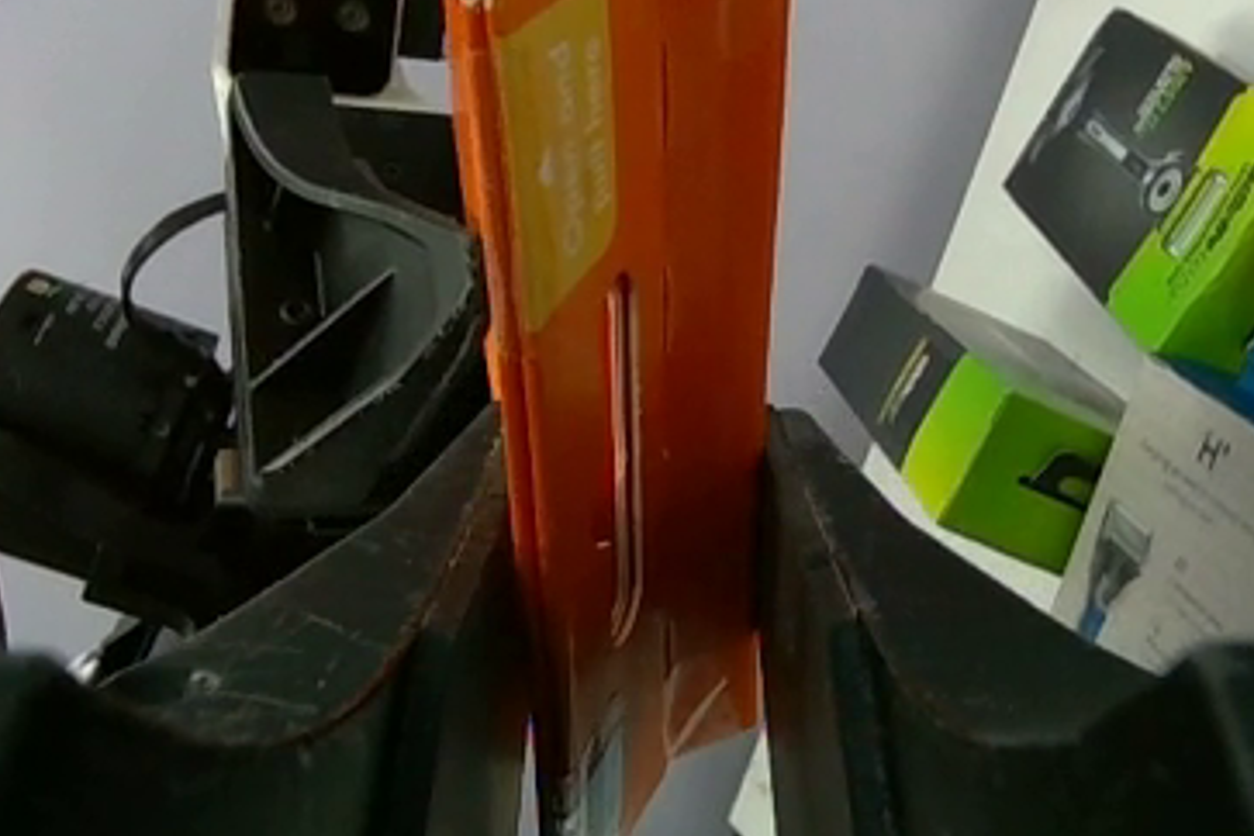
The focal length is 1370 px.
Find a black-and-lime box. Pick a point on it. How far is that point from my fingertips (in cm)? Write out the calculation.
Where the fingertips would meet: at (626, 415), depth ≈ 14.9 cm
Black-and-lime box: at (1186, 188), depth ≈ 49.4 cm
Ahead = object depth - fingertip depth = 49.4 - 14.9 = 34.5 cm
Right of the fingertips ≈ 19.7 cm
Down from the fingertips ≈ -3.9 cm
Total distance = √(ahead² + right² + down²) = √(34.5² + 19.7² + (-3.9)²) = 39.9 cm
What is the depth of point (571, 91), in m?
0.095
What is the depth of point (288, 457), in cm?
25.0
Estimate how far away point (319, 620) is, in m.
0.086
